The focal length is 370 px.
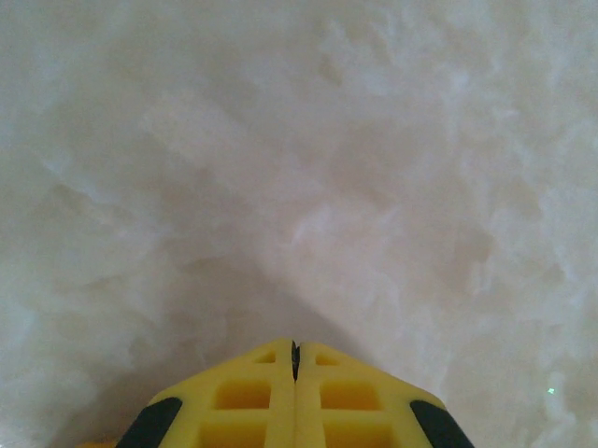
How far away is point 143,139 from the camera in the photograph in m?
0.114

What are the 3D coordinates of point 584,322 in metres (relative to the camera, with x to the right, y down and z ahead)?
(0.148, 0.048, 0.184)

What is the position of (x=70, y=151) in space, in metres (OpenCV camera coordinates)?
(-0.066, -0.022, 0.108)

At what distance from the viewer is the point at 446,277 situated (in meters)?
0.155

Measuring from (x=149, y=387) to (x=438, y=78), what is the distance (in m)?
0.157

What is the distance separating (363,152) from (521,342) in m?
0.121

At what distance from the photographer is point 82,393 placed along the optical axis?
4.48 inches

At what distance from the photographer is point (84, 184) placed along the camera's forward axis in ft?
0.361

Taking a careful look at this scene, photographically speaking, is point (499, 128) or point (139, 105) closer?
point (139, 105)

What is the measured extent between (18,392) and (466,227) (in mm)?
171

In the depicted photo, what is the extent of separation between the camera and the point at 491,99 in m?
0.156

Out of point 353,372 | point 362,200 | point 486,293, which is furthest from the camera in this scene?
point 486,293

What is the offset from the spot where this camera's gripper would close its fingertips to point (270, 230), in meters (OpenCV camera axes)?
(-0.009, -0.033, 0.035)

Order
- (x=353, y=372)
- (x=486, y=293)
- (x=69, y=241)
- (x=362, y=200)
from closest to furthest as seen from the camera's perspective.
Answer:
(x=353, y=372), (x=69, y=241), (x=362, y=200), (x=486, y=293)

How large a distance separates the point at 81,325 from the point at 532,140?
7.64 inches

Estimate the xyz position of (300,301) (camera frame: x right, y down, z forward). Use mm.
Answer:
(3, 27, 134)

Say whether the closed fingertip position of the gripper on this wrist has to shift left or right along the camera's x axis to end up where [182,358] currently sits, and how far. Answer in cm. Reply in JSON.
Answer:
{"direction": "left", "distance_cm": 3.8}

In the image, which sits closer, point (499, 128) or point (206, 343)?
point (206, 343)

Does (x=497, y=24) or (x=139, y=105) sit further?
(x=497, y=24)

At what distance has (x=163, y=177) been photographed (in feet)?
0.383

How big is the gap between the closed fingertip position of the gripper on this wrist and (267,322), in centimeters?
3.9

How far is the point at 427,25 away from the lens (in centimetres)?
14.3

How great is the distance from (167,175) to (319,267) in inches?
2.42

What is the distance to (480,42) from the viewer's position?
0.152m

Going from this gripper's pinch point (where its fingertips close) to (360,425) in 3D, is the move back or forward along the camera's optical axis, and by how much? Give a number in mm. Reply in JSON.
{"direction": "back", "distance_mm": 35}

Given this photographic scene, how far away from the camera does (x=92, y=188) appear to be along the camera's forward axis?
11.1cm

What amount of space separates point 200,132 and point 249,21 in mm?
41
